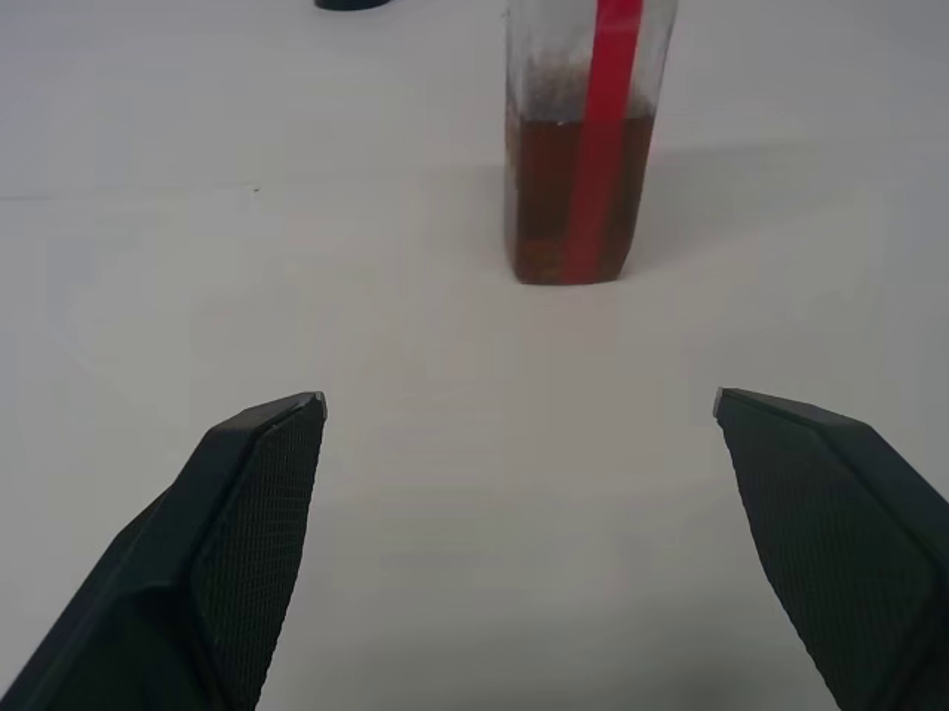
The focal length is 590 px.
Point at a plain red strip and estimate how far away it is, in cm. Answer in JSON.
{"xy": [584, 218], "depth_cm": 18.9}
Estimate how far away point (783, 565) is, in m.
0.081
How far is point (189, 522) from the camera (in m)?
0.062
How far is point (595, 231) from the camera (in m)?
0.193
